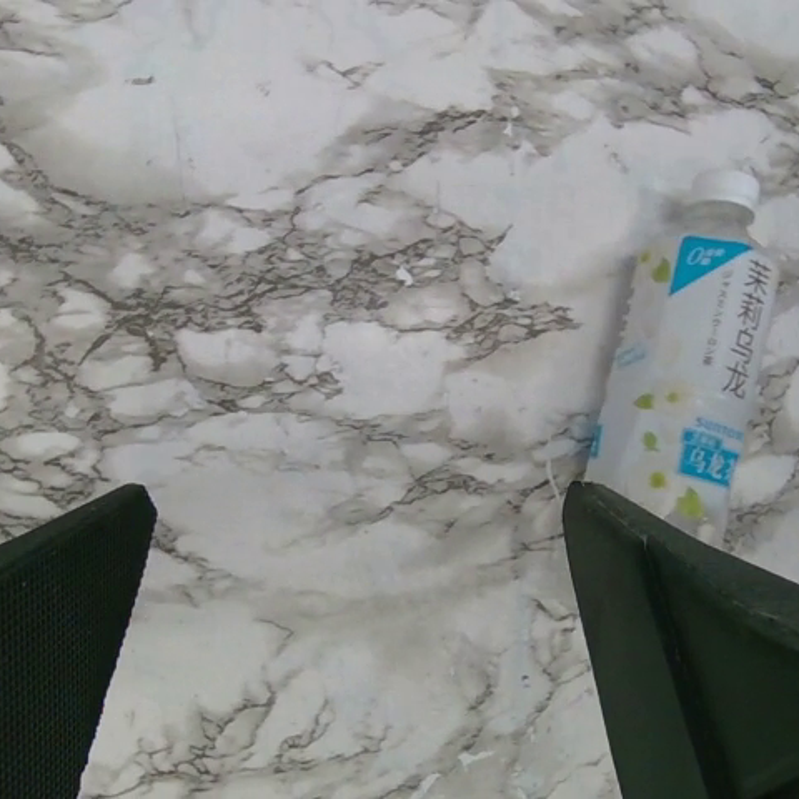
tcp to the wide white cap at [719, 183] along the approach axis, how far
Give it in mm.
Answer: 204
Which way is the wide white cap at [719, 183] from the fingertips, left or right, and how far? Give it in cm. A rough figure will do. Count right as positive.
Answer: +16
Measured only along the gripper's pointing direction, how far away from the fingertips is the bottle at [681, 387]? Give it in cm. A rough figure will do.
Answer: 12
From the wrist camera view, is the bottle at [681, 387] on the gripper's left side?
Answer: No.
